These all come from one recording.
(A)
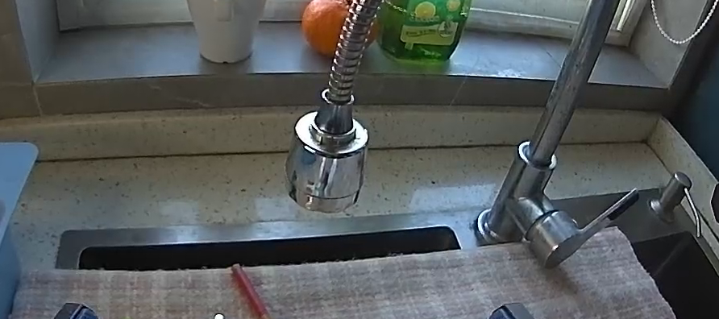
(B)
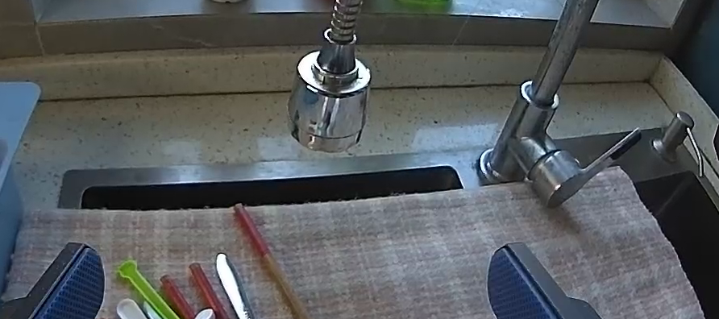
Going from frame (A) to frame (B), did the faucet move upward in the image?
Yes.
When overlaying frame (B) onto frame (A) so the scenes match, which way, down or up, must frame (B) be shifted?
Down.
